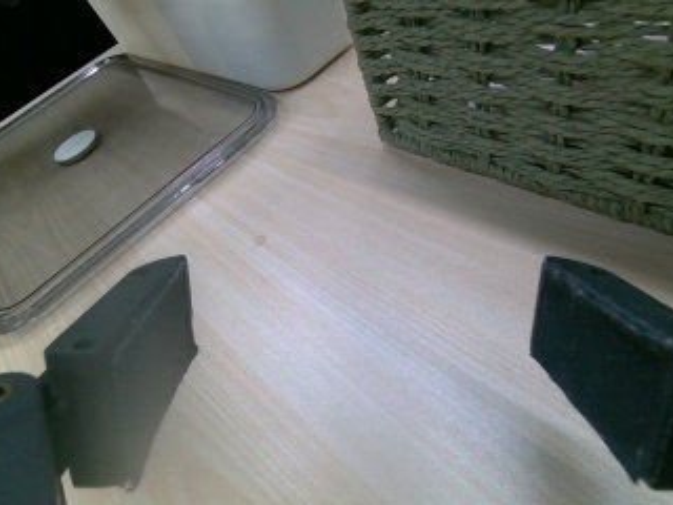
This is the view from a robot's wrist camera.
Straight-line distance, the wood counter @ (381, 316) to the point at (592, 379): 8.7 centimetres.
The wood counter @ (381, 316) is at a depth of 16.3 centimetres.
Of the point at (592, 379) and the point at (366, 184), the one farther from the camera is the point at (366, 184).
The distance between the lens and the point at (329, 219) is 20.4 centimetres.
The depth of the point at (266, 438) is 14.7 centimetres.
Comparing the point at (152, 306) with the point at (211, 255), the nearer to the camera is the point at (152, 306).
Seen from the camera, the point at (318, 289) lies at a depth of 18.0 centimetres.
